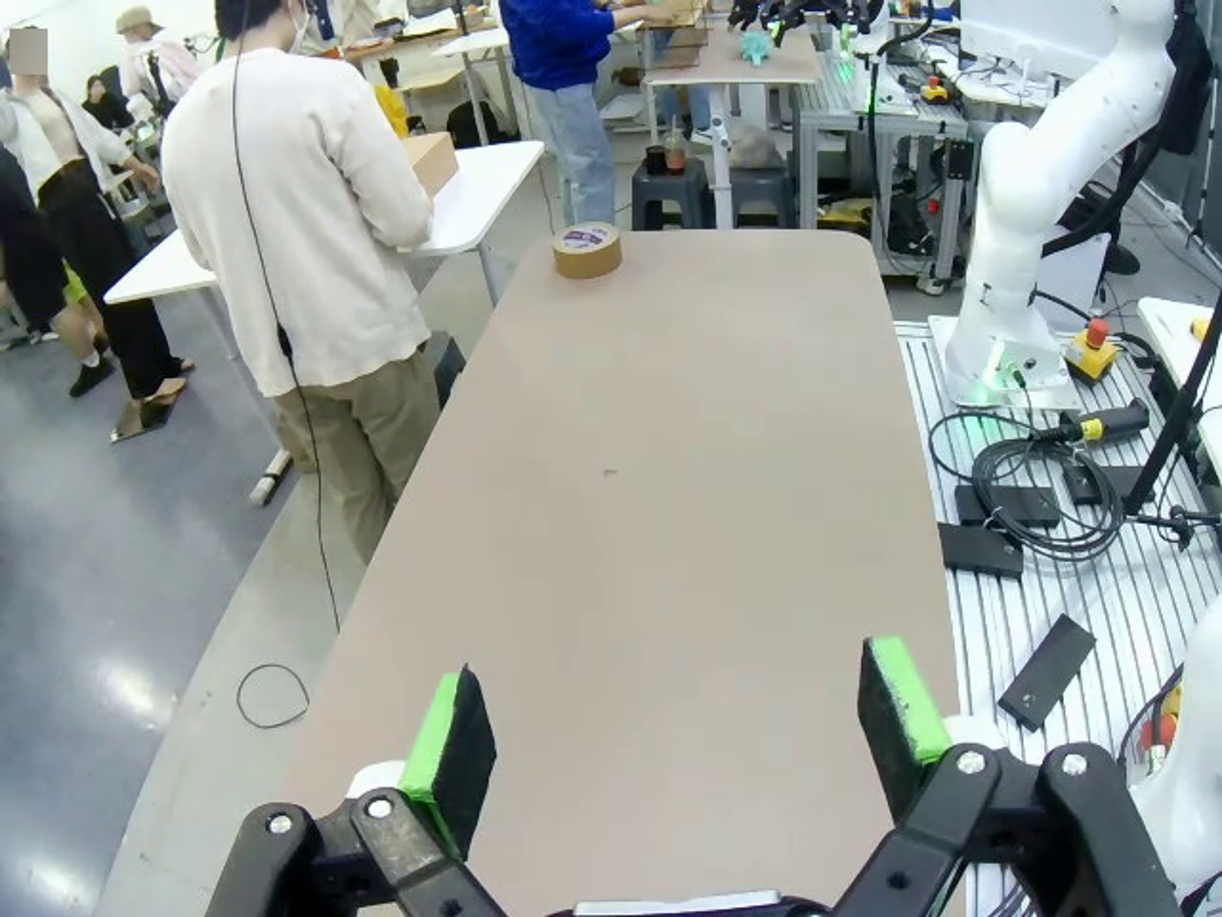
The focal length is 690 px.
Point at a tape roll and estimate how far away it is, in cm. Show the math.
Pixel: (587, 249)
Edge pixels: (554, 250), (621, 250)
Size in the image = 621 - 554 = 67 px
Real size ≈ 10.7 cm
Distance = focal length · real size / size in the image = 690 · 10.7 / 67 = 110.2 cm
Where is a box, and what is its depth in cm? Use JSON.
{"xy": [430, 151], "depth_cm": 137.6}
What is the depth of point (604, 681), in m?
0.595
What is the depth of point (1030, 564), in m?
0.759
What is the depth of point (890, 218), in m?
2.487
